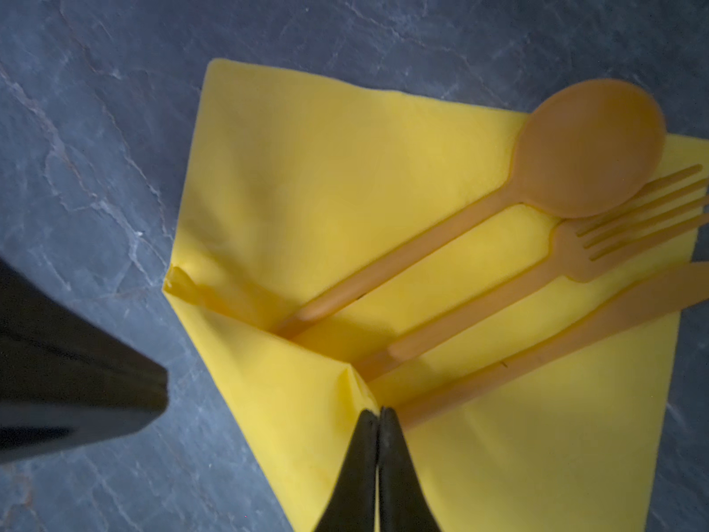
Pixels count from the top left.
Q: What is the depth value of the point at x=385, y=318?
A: 4.6 inches.
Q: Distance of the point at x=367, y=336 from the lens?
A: 4.7 inches.
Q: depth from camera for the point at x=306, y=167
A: 4.8 inches.
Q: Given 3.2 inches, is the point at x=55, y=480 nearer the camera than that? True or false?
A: False.
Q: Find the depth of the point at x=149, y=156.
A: 5.4 inches.
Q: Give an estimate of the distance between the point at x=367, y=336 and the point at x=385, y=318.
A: 0.4 inches.
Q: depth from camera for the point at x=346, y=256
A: 4.7 inches.
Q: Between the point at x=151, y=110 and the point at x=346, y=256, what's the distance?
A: 4.2 inches.
